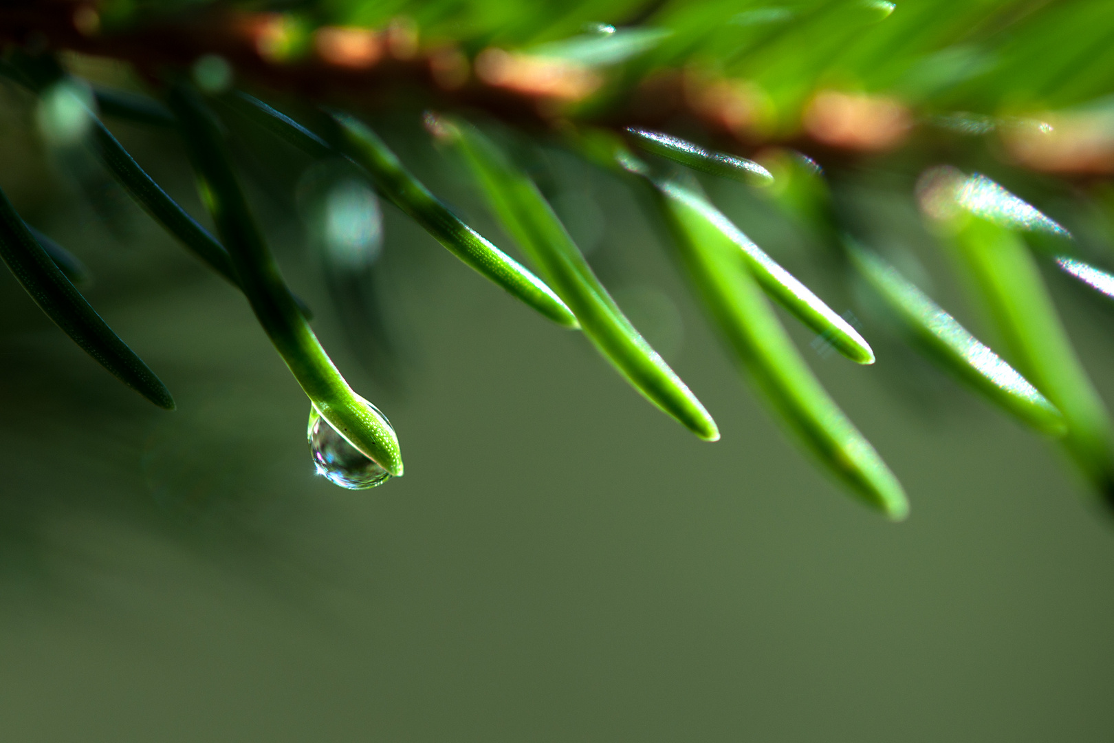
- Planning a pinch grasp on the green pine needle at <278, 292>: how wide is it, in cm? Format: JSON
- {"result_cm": 0.1}
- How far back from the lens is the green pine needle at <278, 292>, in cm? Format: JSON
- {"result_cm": 3.0}
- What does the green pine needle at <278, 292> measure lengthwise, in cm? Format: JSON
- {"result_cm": 1.4}
